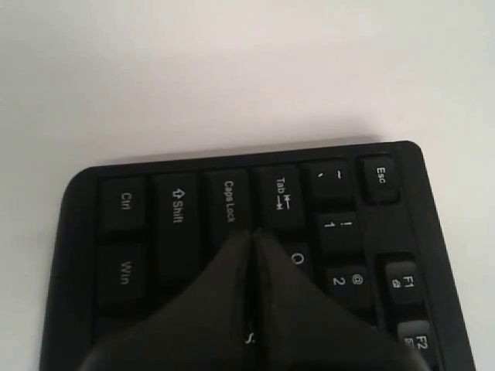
Q: I need to know whether the keyboard at pixel (349, 210) is less than 8 cm from the hand's fingertips. Write 1 for yes and 0 for no.
A: 1
